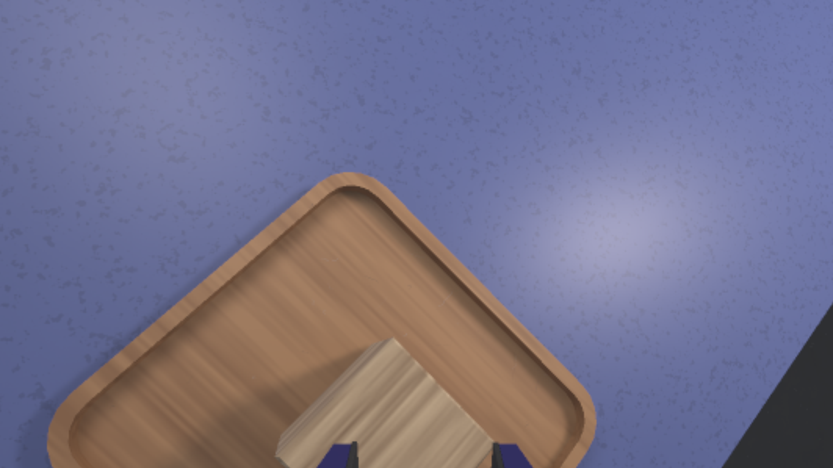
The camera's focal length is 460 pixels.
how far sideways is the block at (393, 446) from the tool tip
My estimate is 1.0 centimeters left.
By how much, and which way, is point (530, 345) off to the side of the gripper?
Something like 5.0 centimeters right.
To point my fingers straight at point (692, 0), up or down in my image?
Shift up.
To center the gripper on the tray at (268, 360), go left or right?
I'm going with left.
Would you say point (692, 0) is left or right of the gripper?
Easy: right.
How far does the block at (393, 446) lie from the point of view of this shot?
Roughly 15.0 centimeters.
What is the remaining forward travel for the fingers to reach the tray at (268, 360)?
8.5 centimeters along the approach axis.
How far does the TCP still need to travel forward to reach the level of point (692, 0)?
26.5 centimeters along the approach axis.
